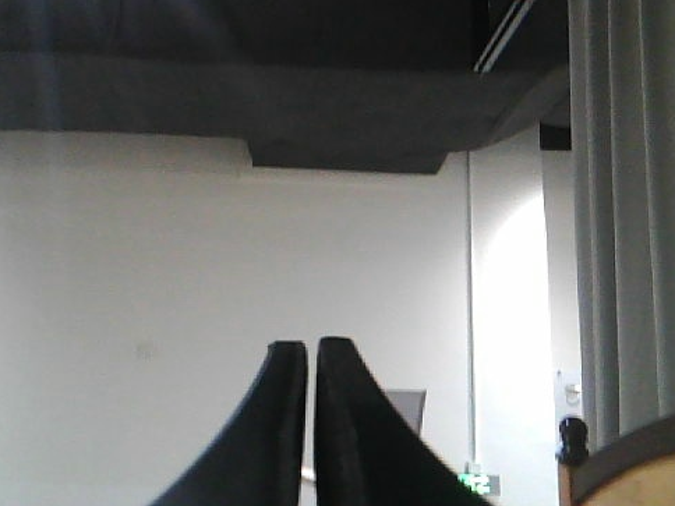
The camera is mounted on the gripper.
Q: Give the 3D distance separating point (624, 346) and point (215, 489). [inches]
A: 68 in
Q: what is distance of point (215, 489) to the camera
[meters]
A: 0.07 m
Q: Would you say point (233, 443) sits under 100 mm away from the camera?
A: yep
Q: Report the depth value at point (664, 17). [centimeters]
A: 139 cm
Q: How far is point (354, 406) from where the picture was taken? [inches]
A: 4 in
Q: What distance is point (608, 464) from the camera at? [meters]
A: 1.36 m
